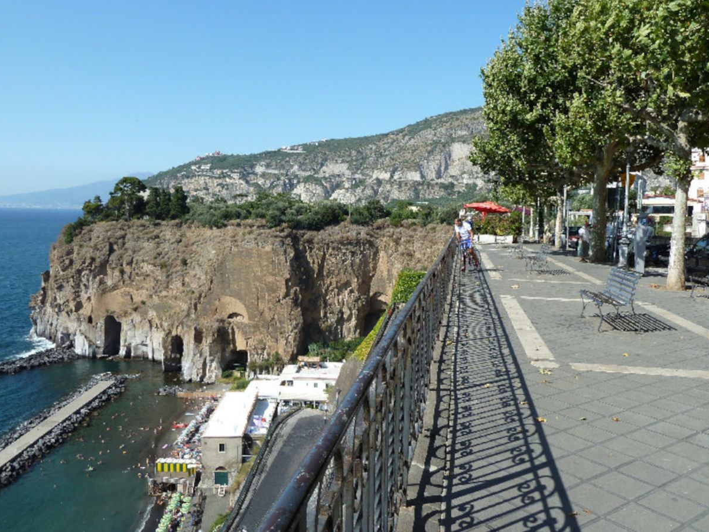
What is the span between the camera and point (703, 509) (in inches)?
132

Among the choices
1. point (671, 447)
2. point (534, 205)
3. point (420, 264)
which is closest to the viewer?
point (671, 447)

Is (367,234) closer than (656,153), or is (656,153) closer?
(656,153)

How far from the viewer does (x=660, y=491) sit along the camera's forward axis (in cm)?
357

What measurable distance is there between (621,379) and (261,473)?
1575cm

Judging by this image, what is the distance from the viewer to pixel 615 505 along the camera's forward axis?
3.40m

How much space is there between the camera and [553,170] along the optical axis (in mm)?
23568

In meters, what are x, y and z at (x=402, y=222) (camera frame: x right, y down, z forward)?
(4.77, -4.29, 52.78)

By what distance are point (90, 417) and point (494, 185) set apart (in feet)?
101

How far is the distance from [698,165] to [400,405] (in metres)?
60.8

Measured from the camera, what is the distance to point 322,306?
51022mm

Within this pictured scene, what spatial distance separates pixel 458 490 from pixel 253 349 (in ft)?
151

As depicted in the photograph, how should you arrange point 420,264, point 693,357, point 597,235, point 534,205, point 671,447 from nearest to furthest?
point 671,447 < point 693,357 < point 597,235 < point 534,205 < point 420,264

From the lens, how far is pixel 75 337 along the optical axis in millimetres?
54414

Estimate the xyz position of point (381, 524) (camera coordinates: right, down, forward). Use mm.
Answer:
(141, 1326, 2738)

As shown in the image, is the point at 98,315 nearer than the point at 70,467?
No

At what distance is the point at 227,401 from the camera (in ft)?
111

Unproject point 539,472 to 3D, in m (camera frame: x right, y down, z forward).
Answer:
(1.34, 1.48, 3.83)

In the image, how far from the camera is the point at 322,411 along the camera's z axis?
26403 mm

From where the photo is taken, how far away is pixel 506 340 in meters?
7.88

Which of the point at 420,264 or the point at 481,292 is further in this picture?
the point at 420,264

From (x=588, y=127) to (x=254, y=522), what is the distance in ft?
47.9

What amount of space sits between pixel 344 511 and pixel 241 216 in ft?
177
